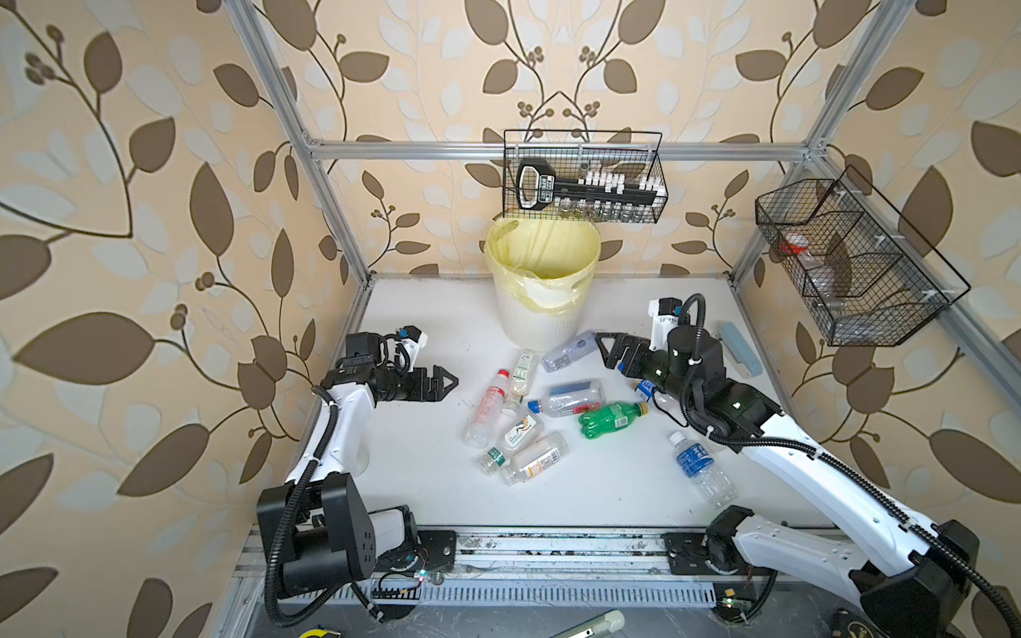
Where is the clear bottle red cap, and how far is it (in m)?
(485, 416), 0.876 m
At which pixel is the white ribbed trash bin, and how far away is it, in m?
(543, 294), 0.837 m
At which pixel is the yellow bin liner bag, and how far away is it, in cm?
(553, 263), 105.9 cm
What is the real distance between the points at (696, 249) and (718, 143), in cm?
33.1
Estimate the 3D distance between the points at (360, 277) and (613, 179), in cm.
83.6
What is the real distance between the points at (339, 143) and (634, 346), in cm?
82.8
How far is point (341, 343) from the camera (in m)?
1.128
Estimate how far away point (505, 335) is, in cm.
108.7
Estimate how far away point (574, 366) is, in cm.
101.3
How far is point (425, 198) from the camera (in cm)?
104.9
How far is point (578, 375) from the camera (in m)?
0.995
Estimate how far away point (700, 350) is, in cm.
51.5
